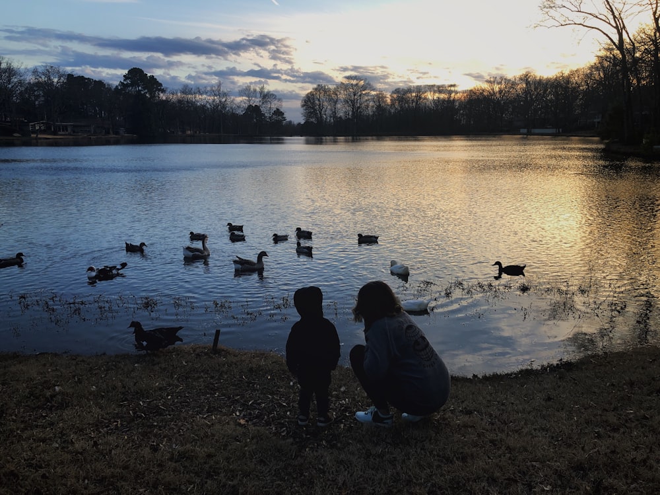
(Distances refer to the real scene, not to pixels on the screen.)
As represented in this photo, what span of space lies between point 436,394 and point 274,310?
274 inches

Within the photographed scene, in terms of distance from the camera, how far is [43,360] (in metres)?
8.03

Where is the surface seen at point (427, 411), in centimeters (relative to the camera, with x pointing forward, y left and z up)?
(498, -103, -173)

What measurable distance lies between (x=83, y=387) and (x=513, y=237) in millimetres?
16700

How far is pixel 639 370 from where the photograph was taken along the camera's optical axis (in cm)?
691

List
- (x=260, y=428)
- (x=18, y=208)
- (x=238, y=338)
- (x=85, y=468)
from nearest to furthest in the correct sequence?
(x=85, y=468)
(x=260, y=428)
(x=238, y=338)
(x=18, y=208)

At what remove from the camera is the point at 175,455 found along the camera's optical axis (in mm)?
4781

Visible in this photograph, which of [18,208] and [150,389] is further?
[18,208]

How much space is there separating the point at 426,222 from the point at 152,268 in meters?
12.7

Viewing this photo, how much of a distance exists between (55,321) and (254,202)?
778 inches

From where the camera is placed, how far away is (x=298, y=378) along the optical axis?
5355 millimetres

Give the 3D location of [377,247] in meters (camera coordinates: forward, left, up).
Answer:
(17.66, -1.77, -0.01)

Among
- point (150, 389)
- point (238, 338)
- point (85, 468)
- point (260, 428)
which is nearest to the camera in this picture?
point (85, 468)

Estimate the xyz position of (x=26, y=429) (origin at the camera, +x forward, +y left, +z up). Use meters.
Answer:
(5.23, 3.37, -2.02)

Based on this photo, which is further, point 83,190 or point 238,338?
point 83,190

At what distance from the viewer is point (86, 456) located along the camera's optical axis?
15.3 feet

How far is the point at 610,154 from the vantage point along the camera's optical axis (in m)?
55.2

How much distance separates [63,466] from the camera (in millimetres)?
4461

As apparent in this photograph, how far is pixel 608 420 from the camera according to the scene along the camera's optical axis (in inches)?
209

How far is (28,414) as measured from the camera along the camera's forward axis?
5.68m

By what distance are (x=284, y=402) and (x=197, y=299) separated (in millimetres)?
6860

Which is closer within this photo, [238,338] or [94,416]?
[94,416]

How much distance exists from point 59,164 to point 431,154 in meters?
48.3
